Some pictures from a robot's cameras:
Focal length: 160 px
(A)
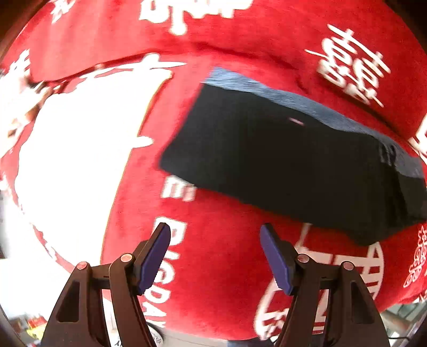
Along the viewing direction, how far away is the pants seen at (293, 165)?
204mm
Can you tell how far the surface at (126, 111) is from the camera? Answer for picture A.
235mm
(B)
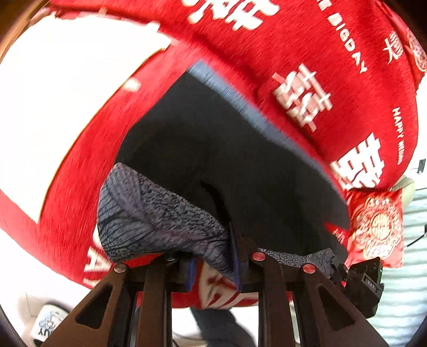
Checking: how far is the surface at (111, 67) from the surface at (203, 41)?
238mm
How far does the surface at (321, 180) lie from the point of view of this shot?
434mm
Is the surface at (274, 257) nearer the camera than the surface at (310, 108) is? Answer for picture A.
yes
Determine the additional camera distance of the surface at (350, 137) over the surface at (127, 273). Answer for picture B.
337mm
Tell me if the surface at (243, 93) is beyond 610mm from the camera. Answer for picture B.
no
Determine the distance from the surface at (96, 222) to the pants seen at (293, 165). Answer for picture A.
303mm
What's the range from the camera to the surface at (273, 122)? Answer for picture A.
213mm
